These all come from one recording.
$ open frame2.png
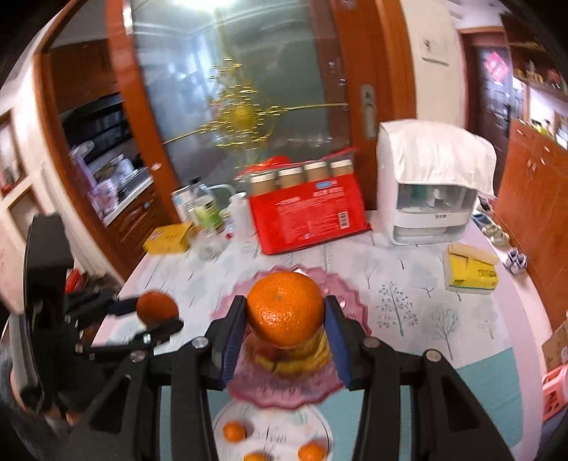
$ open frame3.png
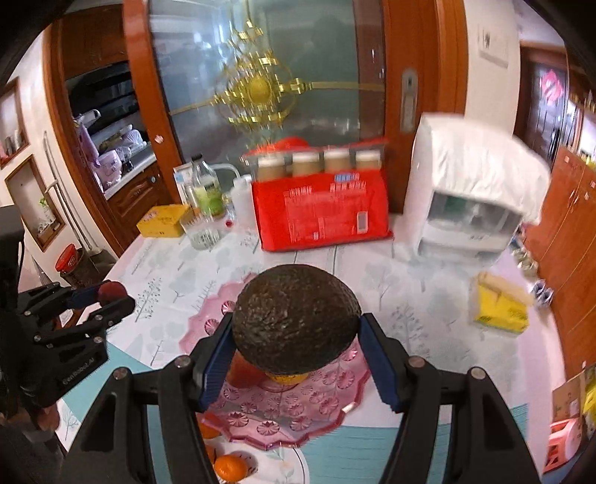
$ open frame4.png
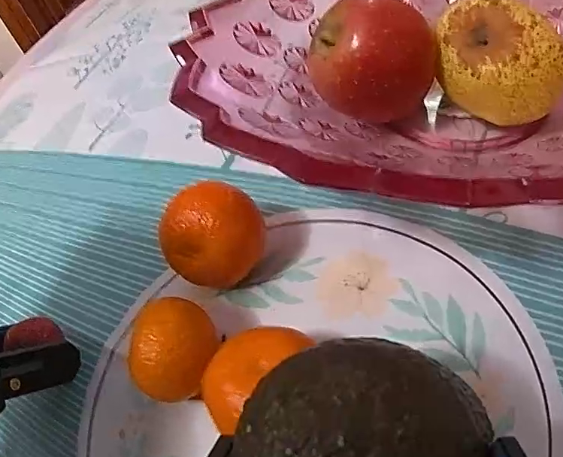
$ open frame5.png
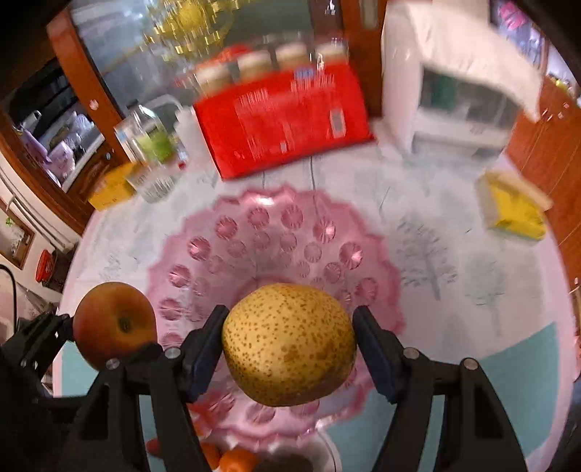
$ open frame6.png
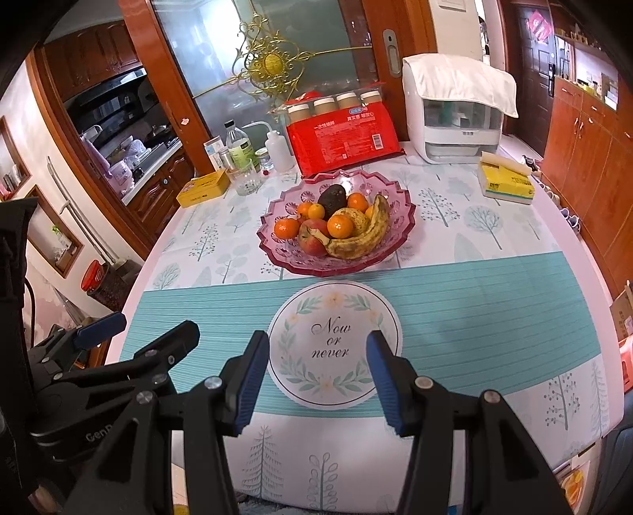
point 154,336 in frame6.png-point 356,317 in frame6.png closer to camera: Point 356,317 in frame6.png
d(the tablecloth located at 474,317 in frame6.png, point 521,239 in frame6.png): 8.7 inches
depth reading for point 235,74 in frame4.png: 8.6 inches
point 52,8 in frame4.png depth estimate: 45.4 inches
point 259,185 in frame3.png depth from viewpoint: 16.6 inches
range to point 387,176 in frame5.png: 12.9 inches
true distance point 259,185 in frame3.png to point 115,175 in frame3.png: 52.1 inches
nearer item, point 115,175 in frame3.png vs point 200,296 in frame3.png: Point 200,296 in frame3.png
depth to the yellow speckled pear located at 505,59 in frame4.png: 7.0 inches
